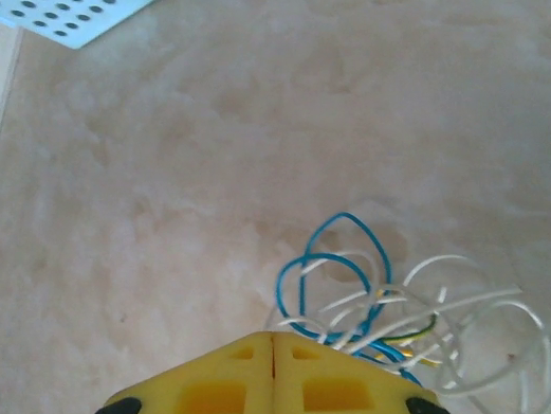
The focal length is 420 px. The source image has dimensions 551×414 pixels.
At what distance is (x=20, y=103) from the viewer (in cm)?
37.9

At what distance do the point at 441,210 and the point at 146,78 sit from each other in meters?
0.211

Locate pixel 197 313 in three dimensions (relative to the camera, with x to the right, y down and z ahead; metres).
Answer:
(-0.041, 0.056, 0.219)

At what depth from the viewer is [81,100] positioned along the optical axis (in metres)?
0.319

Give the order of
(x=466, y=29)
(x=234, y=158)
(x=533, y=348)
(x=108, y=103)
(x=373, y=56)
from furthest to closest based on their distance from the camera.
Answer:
(x=108, y=103), (x=234, y=158), (x=373, y=56), (x=466, y=29), (x=533, y=348)

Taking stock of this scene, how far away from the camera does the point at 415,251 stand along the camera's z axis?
0.164m

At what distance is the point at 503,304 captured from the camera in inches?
5.70

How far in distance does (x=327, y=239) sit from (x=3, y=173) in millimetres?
333

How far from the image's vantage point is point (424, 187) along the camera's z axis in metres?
0.166

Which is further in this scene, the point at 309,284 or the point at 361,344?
the point at 309,284

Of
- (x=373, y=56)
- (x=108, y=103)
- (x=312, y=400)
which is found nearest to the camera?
(x=312, y=400)

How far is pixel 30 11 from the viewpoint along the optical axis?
0.280 metres

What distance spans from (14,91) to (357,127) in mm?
361

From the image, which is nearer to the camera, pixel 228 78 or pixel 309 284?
pixel 309 284

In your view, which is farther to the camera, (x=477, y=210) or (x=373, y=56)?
(x=373, y=56)

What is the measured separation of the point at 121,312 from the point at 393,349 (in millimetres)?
169

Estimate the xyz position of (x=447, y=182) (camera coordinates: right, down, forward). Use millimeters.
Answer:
(67, -9, 161)

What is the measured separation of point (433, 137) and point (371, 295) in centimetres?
6.8

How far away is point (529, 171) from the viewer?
0.482 ft

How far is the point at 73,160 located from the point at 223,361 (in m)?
0.282

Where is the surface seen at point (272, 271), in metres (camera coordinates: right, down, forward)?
(-0.002, 0.030, 0.198)

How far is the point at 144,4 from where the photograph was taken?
0.285 metres

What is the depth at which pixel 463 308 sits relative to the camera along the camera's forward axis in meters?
0.152
